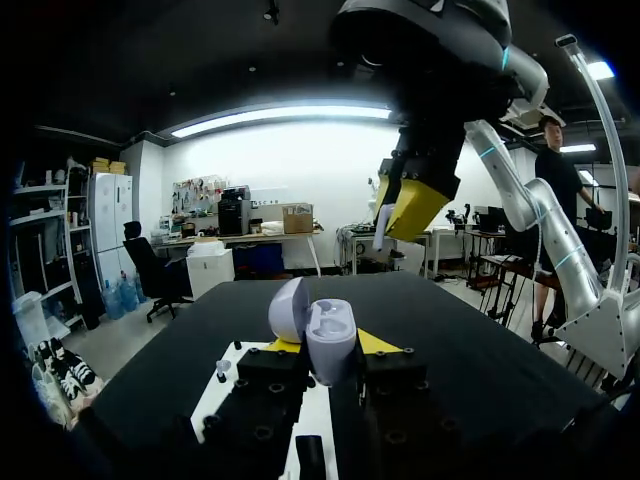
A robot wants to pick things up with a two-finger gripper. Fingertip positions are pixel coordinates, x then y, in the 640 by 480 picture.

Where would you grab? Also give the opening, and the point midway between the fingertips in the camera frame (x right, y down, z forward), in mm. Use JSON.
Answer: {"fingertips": [[219, 390], [234, 363]], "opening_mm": 57, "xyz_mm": [-141, 162, 214]}

